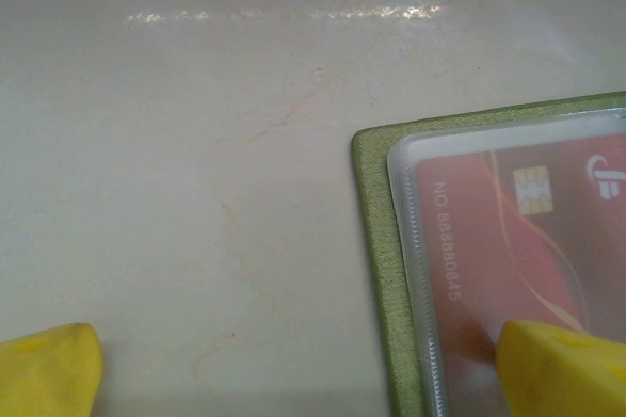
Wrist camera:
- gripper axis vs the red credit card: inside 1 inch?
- No.
